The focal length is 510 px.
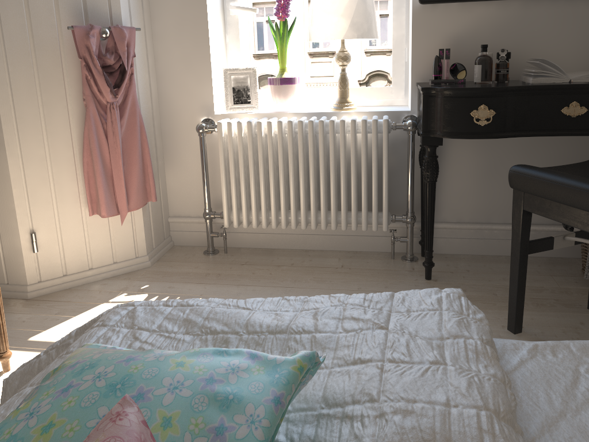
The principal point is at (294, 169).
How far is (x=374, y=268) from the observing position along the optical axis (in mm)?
2322

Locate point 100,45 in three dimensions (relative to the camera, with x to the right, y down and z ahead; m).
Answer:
(-0.81, -0.52, 2.12)

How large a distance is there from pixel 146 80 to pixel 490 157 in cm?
165

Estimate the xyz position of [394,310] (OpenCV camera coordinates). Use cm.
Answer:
(17, 24, 85)

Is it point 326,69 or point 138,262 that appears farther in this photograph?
point 326,69

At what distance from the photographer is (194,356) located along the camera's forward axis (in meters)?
0.57

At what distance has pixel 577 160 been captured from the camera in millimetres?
2272

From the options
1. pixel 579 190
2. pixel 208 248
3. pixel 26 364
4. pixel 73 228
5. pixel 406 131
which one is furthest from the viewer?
pixel 208 248

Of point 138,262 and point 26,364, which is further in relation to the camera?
point 138,262

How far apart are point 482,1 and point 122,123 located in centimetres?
166

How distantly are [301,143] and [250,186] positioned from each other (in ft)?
1.07

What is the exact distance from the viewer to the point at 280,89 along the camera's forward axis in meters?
2.46

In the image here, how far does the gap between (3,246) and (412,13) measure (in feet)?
6.64

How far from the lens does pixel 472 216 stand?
94.8 inches

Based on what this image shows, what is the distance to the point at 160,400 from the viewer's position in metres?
0.49

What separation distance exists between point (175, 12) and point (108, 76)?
19.2 inches

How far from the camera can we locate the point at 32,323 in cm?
194

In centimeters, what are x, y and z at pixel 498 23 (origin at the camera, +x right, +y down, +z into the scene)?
(89, -64, 220)

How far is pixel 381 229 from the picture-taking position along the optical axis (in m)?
2.49

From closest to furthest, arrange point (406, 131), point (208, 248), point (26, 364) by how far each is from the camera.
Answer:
point (26, 364) → point (406, 131) → point (208, 248)

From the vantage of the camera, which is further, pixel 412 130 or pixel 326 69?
pixel 326 69

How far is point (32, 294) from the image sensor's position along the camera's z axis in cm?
215

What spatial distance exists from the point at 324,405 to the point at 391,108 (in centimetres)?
198
